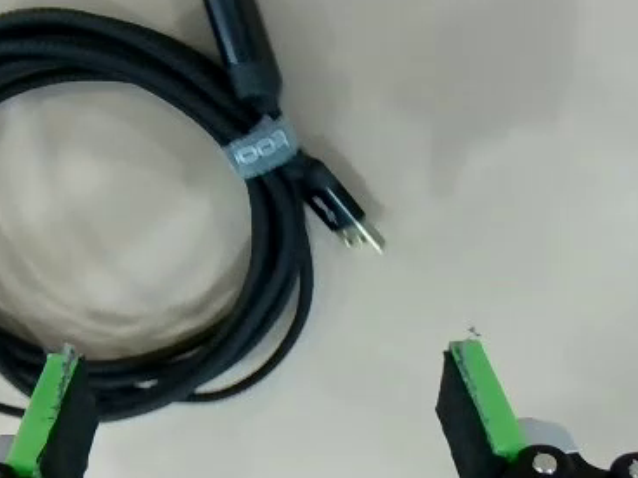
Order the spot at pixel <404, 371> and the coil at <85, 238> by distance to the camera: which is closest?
the coil at <85, 238>

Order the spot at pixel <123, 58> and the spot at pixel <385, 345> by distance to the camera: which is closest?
the spot at pixel <123, 58>

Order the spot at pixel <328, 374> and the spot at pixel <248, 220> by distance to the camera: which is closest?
the spot at pixel <248, 220>

